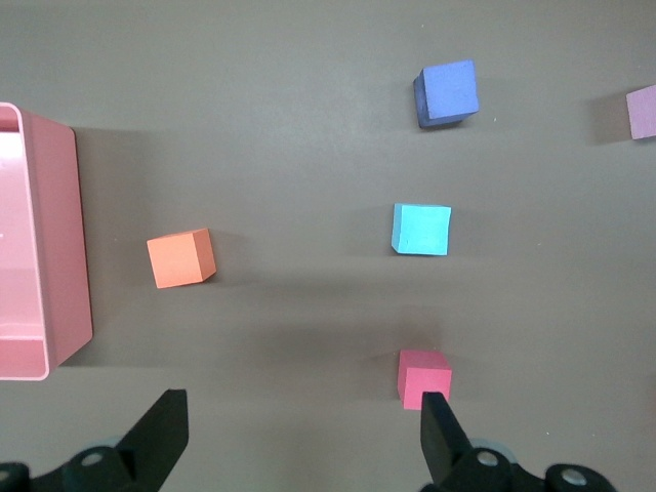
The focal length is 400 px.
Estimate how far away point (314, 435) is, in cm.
59.3
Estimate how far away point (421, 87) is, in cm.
47.2
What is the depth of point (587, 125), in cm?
51.6
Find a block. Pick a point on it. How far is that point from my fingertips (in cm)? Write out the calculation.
Where the fingertips would meet: pixel (306, 400), depth ~ 16.4 cm
Block: pixel (421, 228), depth ~ 48.1 cm
Ahead = object depth - fingertip depth = 48.1 - 16.4 = 31.7 cm
Right of the fingertips ~ 12.0 cm
Down from the fingertips ~ -8.9 cm
Straight-line distance = sqrt(ahead**2 + right**2 + down**2) = sqrt(31.7**2 + 12.0**2 + (-8.9)**2) = 35.0 cm
